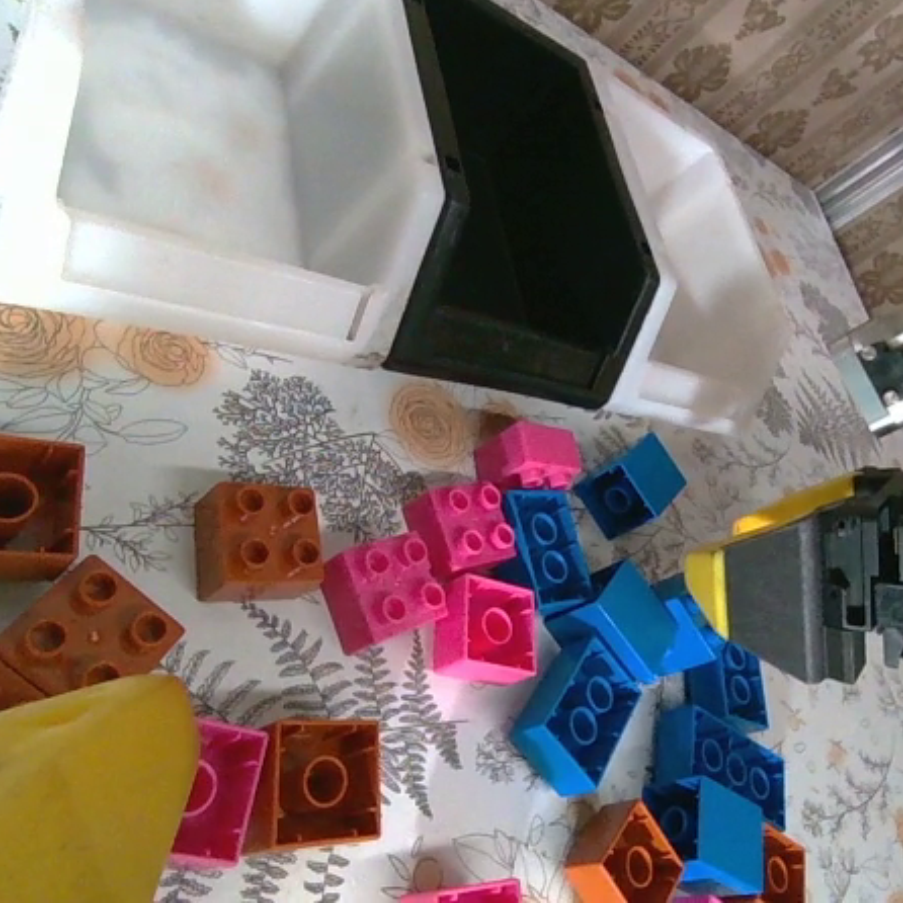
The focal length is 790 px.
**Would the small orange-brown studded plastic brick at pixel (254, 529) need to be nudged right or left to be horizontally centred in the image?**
right

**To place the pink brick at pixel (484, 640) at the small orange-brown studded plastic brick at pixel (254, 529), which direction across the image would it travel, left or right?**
left

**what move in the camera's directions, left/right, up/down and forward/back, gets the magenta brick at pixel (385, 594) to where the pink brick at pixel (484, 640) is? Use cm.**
right by 3.0, down by 2.0 and forward by 1.8

